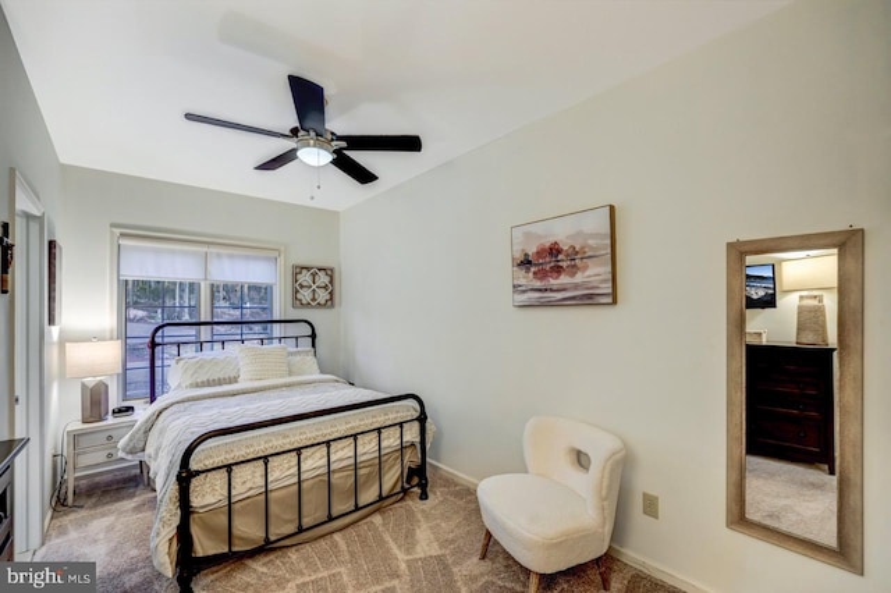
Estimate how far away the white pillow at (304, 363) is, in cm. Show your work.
Opposite edges: (288, 363), (318, 363)
Actual span ≈ 29.8 cm
Span in the image = 318 − 288 = 30 px
Focal length ≈ 400 px
Distance = focal length × actual span ÷ span in the image = 400 × 29.8 ÷ 30 = 397.3 cm
